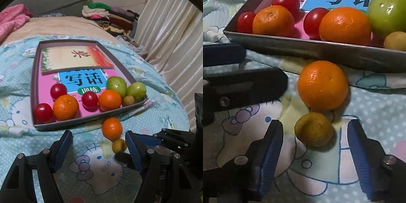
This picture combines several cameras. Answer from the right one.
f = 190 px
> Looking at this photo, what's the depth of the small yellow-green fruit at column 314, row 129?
about 12.6 cm
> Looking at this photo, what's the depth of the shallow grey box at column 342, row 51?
about 13.2 cm
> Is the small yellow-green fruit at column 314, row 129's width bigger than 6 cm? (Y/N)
N
